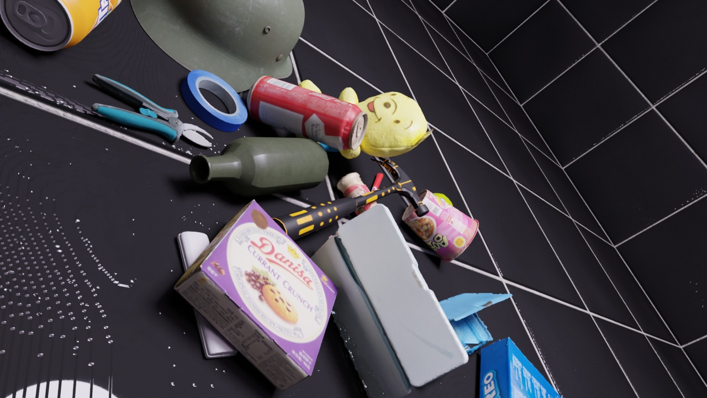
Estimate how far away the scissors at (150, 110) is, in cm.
57.5
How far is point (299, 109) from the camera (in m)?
0.689
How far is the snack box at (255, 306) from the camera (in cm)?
51.5
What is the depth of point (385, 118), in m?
0.774
